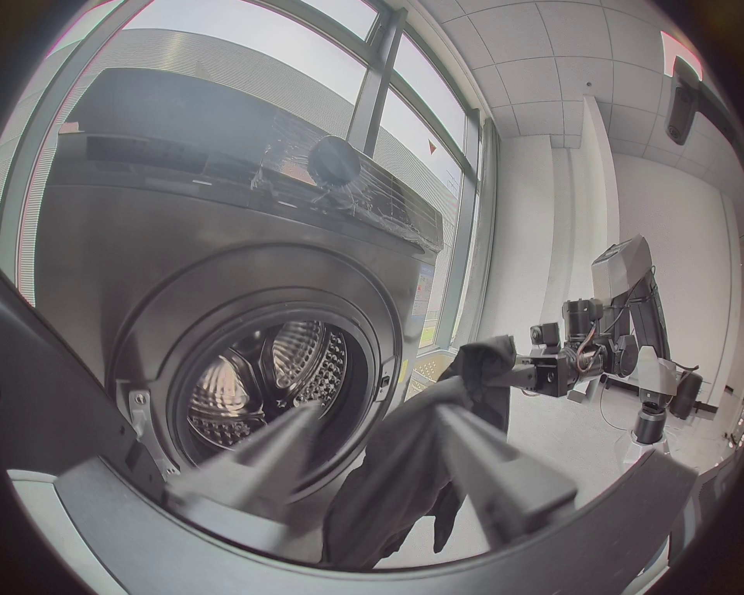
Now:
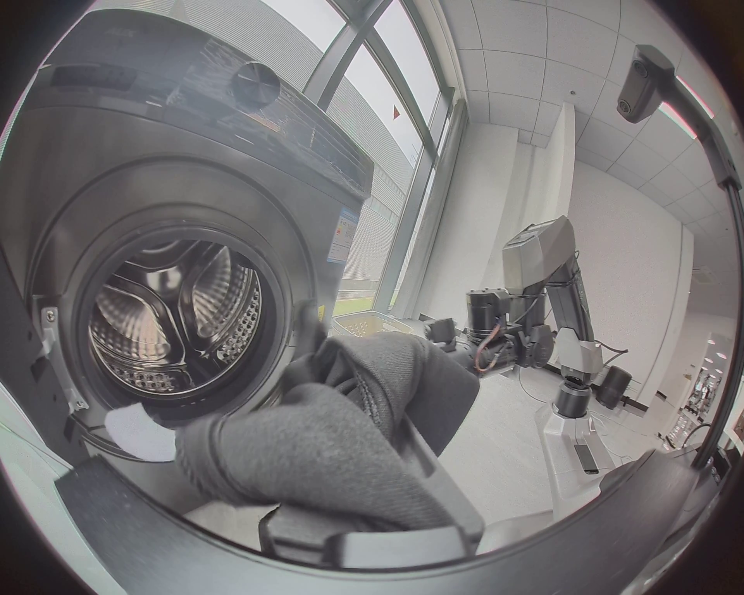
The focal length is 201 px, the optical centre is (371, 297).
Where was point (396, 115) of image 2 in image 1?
[433, 149]
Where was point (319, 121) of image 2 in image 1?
[394, 186]
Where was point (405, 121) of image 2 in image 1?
[441, 154]
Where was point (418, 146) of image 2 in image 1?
[458, 175]
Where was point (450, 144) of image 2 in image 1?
[488, 166]
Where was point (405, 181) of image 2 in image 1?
[452, 212]
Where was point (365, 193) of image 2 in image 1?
[439, 246]
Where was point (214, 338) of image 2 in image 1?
[291, 388]
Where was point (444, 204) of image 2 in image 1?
[493, 227]
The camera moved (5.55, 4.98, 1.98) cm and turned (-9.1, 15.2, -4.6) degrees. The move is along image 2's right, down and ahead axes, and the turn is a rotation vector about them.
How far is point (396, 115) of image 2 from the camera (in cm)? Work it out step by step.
Same point in image 1: (433, 149)
Lens distortion: too large to triangulate
Depth ≈ 126.8 cm
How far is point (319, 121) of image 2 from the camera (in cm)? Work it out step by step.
Same point in image 1: (394, 186)
Lens distortion: too large to triangulate
Depth ≈ 24.2 cm
